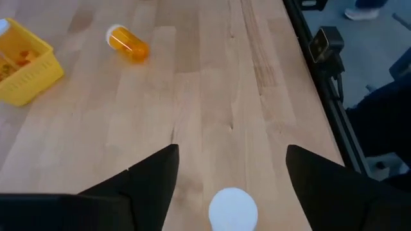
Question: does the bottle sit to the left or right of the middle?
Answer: left

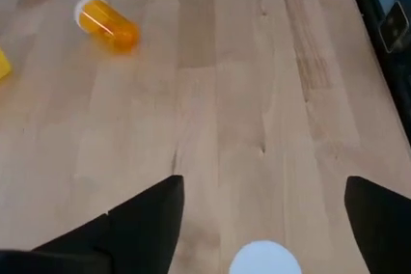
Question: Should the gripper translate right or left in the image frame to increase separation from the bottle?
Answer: right

